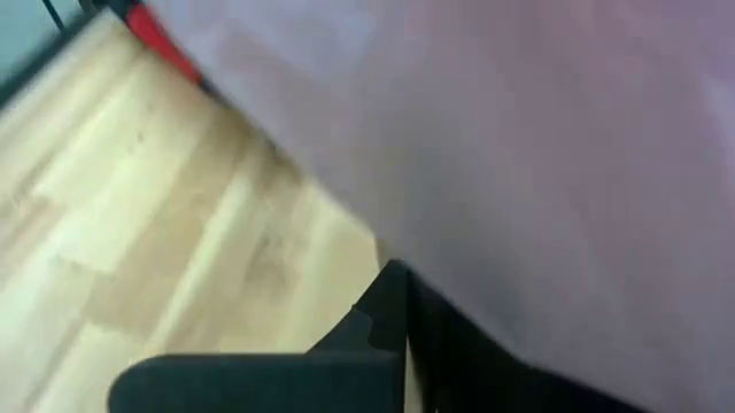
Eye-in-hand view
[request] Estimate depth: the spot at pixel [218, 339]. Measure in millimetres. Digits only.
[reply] 283
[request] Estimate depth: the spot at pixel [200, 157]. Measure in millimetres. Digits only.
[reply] 340
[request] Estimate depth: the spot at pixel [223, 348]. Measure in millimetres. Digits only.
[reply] 281
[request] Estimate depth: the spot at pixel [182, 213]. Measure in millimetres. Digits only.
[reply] 314
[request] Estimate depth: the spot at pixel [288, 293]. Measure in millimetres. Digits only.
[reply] 314
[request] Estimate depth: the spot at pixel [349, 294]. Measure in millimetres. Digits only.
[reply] 330
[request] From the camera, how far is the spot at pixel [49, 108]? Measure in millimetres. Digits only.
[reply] 316
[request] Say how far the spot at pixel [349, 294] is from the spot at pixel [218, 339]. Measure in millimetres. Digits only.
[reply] 111
